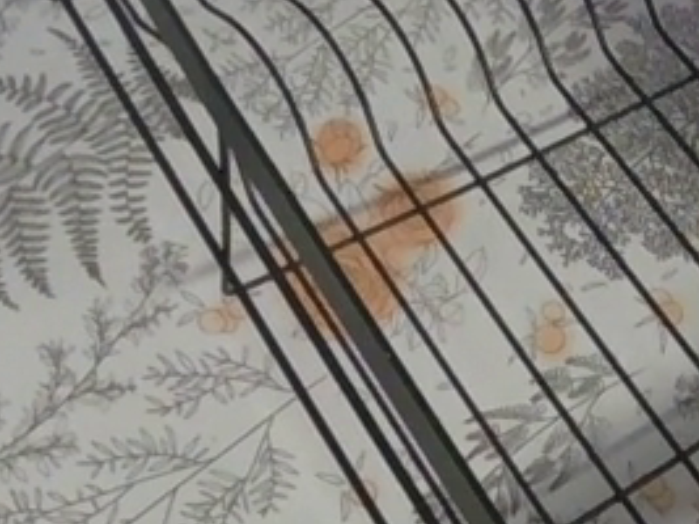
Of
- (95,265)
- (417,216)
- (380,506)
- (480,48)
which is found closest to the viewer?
(380,506)

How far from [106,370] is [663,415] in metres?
0.193

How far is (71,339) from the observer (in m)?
0.381

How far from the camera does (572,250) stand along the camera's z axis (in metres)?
0.423

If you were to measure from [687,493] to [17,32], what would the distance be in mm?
298

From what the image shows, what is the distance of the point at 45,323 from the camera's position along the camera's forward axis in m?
0.382

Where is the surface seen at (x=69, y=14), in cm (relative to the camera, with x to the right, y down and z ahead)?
(-11.0, -9.7, 44.1)

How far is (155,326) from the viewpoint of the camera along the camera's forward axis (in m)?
0.387

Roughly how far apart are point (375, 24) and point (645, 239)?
5.36 inches

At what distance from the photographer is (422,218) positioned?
0.421 meters

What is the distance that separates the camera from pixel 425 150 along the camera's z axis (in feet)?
1.426

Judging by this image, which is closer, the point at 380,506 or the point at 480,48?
the point at 380,506

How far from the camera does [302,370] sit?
0.387m

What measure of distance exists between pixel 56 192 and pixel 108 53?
6.4 centimetres

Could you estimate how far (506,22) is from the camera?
469mm

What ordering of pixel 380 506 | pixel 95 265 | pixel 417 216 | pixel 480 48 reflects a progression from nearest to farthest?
1. pixel 380 506
2. pixel 95 265
3. pixel 417 216
4. pixel 480 48

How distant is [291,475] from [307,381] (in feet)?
0.109

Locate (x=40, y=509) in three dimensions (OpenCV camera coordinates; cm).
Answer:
(-9.7, 7.8, 35.5)

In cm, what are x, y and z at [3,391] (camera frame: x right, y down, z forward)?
(-11.4, 4.3, 37.0)

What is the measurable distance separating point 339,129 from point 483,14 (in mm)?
86

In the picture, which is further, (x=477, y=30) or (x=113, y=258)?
(x=477, y=30)

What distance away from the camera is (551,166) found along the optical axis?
17.25 inches

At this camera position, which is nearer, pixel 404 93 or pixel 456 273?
pixel 456 273
